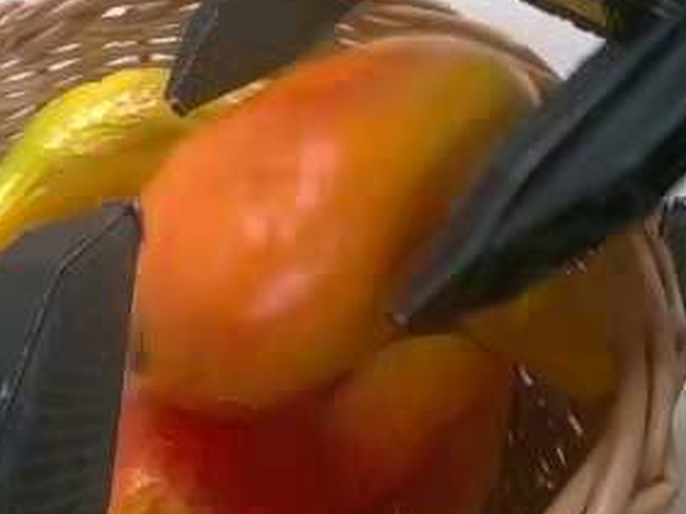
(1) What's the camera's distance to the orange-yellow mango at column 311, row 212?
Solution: About 15.7 centimeters.
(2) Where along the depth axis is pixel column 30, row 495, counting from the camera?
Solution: About 6.6 centimeters.
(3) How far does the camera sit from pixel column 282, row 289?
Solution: About 15.6 centimeters.
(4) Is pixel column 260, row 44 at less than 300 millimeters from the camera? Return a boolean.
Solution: True
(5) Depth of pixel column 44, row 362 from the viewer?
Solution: About 6.9 centimeters.
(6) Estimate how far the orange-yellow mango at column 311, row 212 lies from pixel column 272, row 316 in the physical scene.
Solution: About 1.8 centimeters.
